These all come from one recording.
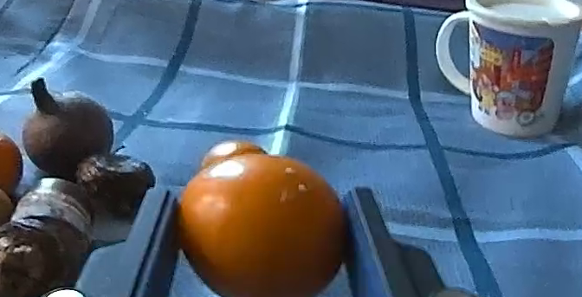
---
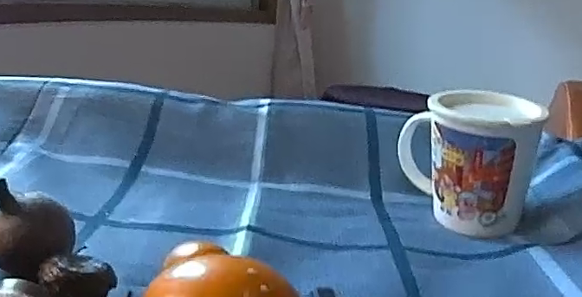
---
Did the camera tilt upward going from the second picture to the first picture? No.
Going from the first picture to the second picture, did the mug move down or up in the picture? Down.
